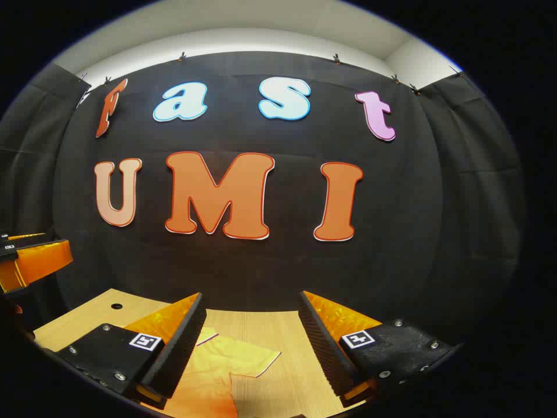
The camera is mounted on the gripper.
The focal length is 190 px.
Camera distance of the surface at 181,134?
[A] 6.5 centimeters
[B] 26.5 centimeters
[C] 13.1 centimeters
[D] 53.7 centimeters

D

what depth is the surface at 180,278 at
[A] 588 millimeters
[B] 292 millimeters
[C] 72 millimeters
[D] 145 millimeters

A

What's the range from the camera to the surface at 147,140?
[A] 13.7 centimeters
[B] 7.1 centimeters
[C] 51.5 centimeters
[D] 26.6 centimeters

C

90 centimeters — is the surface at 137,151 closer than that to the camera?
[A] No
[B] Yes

B

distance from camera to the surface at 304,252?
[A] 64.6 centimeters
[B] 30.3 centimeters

A

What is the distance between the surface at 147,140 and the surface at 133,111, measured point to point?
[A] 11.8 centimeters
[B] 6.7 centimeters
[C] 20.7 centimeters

C

